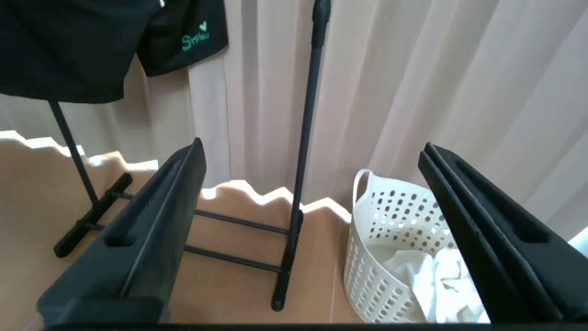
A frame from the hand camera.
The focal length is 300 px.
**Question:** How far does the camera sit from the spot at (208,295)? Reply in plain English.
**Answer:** The depth is 96 centimetres.

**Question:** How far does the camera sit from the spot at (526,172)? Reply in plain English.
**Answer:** The depth is 101 centimetres.

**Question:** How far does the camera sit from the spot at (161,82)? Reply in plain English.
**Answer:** The depth is 105 centimetres.

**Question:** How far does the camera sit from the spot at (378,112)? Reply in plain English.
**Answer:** The depth is 98 centimetres.

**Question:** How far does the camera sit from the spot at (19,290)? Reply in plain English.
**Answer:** The depth is 90 centimetres.

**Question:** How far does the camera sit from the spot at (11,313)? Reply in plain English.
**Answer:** The depth is 84 centimetres.

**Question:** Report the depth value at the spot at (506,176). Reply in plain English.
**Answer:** Roughly 104 centimetres.

